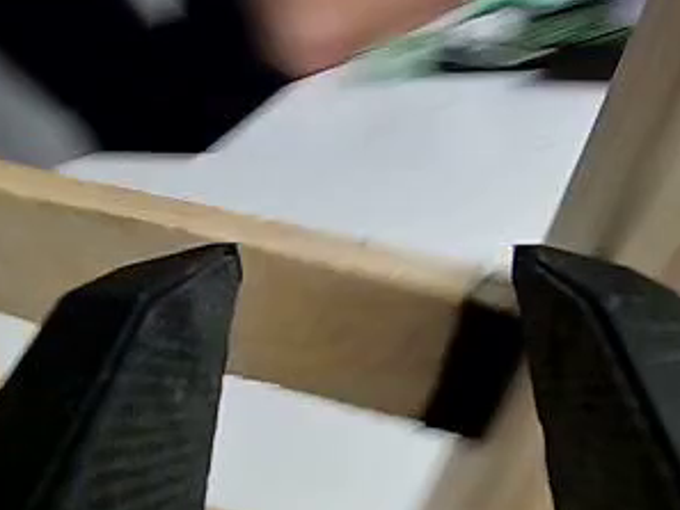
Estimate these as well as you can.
camera range to pixel [344, 266]: 0.111m.
measured depth of pixel [184, 394]: 0.081m.
less depth (pixel [584, 323] vs the crossbar at [296, 314]): Pixel [584, 323].
pixel [122, 312] vs pixel [436, 312] closest: Pixel [122, 312].
